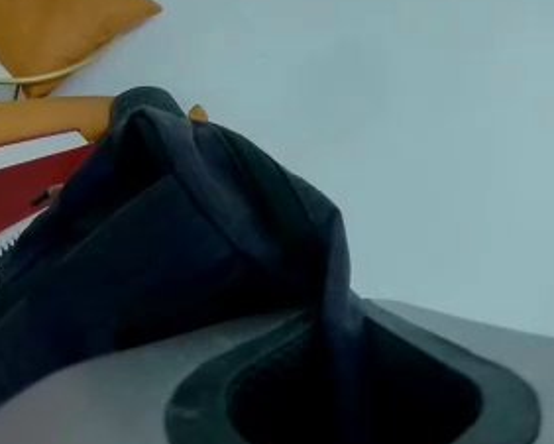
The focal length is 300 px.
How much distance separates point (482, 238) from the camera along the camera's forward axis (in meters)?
0.900

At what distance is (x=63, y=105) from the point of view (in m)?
0.574

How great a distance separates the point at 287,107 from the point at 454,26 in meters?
0.551

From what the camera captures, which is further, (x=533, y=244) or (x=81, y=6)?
(x=533, y=244)

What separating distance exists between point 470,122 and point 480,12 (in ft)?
1.138

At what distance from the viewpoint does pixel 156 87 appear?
0.766m

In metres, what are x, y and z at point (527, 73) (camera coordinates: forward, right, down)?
(0.649, 0.789, -0.446)

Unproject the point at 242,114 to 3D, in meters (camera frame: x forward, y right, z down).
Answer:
(0.785, -0.101, -0.290)

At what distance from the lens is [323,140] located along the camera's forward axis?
797 millimetres

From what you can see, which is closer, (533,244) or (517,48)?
(517,48)

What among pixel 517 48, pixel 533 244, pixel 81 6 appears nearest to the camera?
pixel 81 6

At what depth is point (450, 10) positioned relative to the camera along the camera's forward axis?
605 millimetres

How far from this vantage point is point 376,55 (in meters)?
0.688

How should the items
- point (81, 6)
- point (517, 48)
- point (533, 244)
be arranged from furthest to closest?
point (533, 244) → point (517, 48) → point (81, 6)

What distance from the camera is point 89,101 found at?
0.656 m

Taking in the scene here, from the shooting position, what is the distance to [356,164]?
2.685ft

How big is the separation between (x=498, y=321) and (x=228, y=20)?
1.507 m

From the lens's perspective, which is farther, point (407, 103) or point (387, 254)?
point (387, 254)

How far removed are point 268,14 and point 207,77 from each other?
0.783ft

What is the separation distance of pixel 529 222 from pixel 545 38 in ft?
2.214

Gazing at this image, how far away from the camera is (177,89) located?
77.0 cm

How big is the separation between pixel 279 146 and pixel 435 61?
0.516 metres

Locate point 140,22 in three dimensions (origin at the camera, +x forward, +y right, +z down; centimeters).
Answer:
(69.7, -40.8, -53.1)
